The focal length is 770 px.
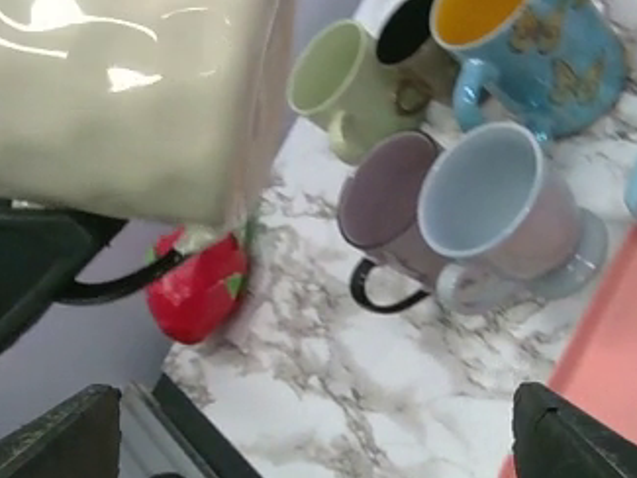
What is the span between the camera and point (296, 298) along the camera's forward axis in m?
0.686

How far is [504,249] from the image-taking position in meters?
0.426

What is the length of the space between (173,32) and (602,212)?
0.369m

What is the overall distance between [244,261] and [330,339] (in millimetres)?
144

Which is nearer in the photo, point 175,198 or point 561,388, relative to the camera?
point 175,198

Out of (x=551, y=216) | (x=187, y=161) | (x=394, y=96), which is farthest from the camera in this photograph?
(x=394, y=96)

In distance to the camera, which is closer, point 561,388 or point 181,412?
point 561,388

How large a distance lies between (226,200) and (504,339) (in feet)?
1.089

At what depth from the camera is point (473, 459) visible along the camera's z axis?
1.576ft

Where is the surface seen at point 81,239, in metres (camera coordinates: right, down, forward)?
(-0.073, 0.001, 0.242)

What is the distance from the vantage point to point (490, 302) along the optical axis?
46.3cm

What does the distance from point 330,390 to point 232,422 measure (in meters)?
0.120

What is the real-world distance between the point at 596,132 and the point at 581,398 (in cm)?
18.8

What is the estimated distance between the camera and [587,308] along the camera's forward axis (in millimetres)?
456

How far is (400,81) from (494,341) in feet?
0.673

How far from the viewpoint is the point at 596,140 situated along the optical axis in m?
0.521

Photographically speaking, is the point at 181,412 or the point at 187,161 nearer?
the point at 187,161

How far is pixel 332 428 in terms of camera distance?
585mm

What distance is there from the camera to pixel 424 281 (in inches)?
21.25

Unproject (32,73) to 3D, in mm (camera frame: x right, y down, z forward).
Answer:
(-71, -41, 196)

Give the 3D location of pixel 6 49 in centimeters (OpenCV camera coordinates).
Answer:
(-7.6, -4.6, 19.4)

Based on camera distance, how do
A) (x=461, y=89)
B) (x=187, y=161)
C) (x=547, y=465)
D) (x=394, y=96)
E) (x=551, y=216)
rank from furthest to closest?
(x=394, y=96) → (x=461, y=89) → (x=551, y=216) → (x=187, y=161) → (x=547, y=465)

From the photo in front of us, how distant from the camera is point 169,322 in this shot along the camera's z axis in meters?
0.694
